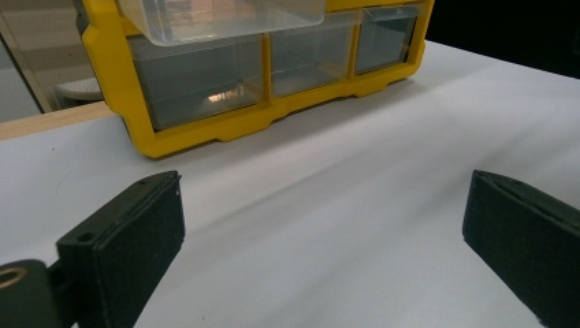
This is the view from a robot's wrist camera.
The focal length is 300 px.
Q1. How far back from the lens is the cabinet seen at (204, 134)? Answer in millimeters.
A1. 278 mm

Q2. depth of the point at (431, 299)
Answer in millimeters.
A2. 173 mm

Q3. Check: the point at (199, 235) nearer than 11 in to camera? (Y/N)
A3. Y

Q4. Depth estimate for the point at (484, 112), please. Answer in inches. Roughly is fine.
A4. 14 in

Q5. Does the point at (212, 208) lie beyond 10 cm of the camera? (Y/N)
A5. Y

